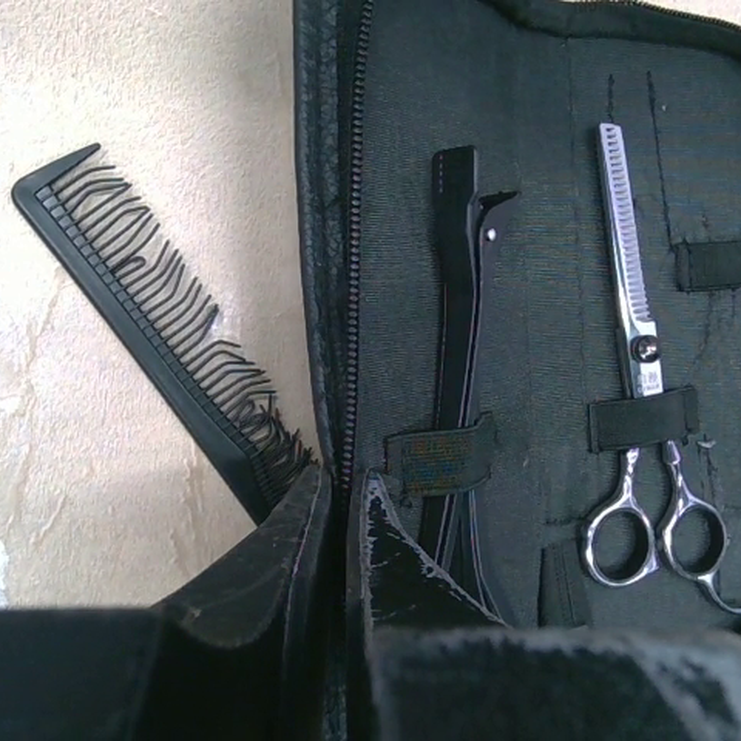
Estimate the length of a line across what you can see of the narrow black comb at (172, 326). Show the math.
Actual span ≈ 2.5 cm
Edges: (133, 356), (211, 297)
Apparent span = √((211 − 133)² + (356 − 297)²) = 98 px
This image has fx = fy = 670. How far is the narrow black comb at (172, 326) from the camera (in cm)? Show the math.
Depth = focal length × actual span / apparent span = 670 × 2.5 / 98 = 17.1 cm
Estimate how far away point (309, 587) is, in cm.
8.9
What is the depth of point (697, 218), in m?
0.215
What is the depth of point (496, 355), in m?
0.186
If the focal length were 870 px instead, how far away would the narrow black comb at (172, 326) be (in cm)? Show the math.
Depth = focal length × actual span / apparent span = 870 × 2.5 / 98 = 22.2 cm
